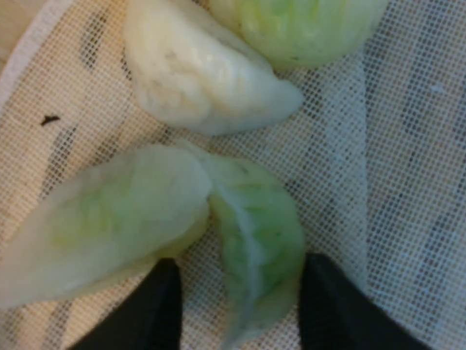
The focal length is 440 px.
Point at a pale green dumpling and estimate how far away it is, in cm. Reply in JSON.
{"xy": [119, 219], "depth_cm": 10.0}
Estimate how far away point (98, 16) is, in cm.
12.8
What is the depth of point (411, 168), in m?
0.115
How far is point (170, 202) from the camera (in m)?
0.099
